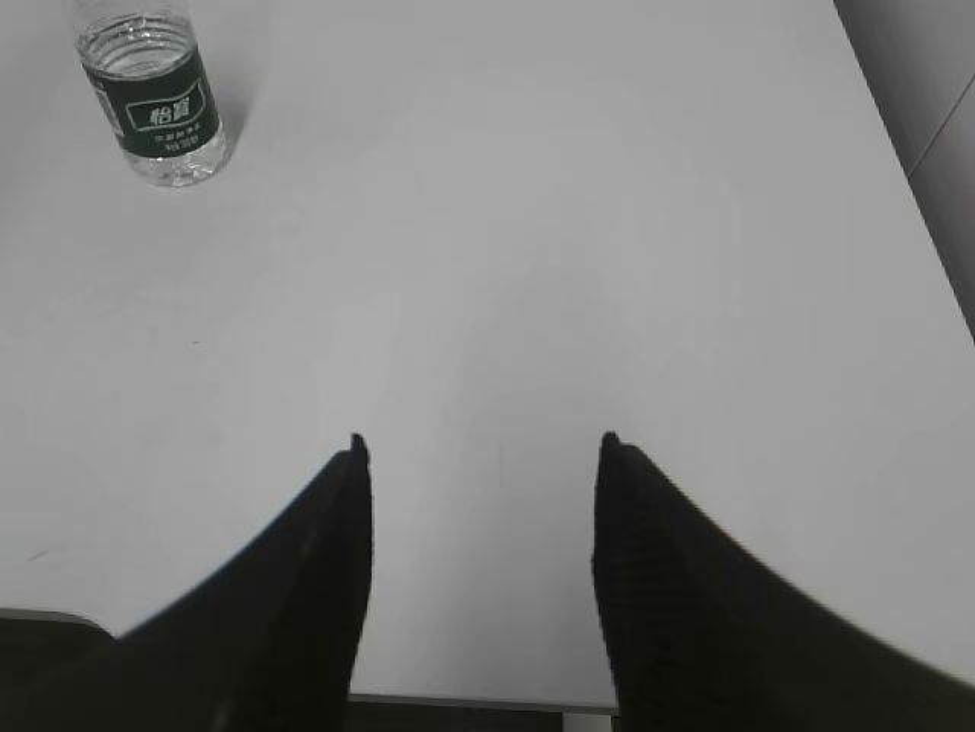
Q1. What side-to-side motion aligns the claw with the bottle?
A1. Left: 6.6 in

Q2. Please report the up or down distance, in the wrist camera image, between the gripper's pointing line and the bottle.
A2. Up: 0.9 in

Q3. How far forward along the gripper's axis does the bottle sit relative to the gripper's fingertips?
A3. 12.5 in

